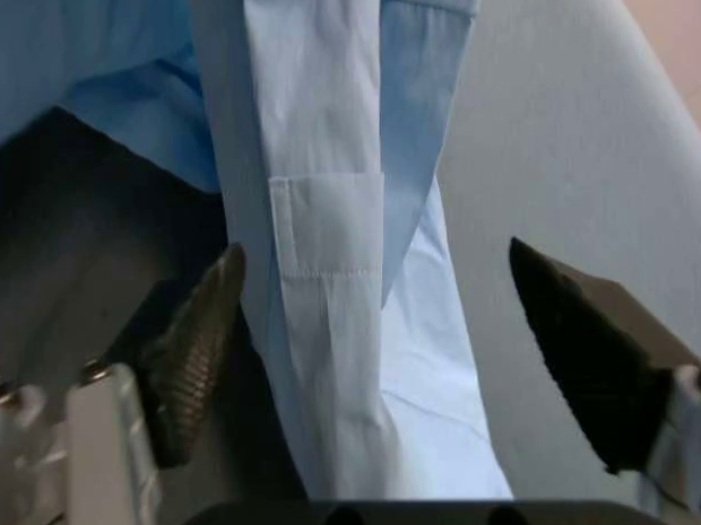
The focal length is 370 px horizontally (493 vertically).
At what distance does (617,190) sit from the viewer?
0.429 meters

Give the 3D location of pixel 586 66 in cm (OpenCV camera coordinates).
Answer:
(29.6, -18.5, 46.1)

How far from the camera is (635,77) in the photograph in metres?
0.441

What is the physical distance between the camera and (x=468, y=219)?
0.523 metres

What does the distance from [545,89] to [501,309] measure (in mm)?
224

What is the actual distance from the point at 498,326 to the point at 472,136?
205mm

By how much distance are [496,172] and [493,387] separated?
0.220m

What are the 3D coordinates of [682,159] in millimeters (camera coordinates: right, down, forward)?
(370, -86, 411)

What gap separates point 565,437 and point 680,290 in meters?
0.170

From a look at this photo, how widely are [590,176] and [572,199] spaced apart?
2.7cm

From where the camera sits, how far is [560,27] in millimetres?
480

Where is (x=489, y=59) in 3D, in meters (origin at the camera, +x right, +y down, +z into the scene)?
(0.198, -0.217, 0.524)

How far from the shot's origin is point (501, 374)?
1.602 ft

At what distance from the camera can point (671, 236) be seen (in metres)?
0.401

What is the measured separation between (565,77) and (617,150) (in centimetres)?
9.5

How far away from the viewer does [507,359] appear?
0.484m

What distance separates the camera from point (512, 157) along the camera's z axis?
49.5cm

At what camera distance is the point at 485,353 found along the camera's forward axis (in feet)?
1.645
